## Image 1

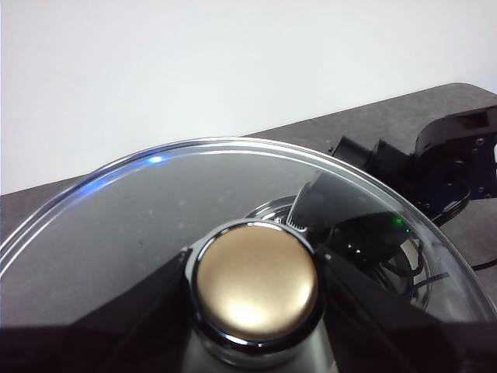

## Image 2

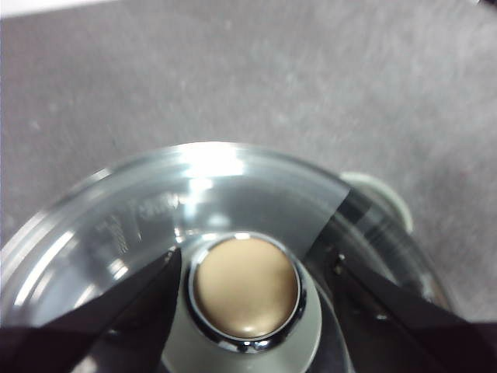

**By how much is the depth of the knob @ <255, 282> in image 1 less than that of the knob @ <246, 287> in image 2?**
26 millimetres

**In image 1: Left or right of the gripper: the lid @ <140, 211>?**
left

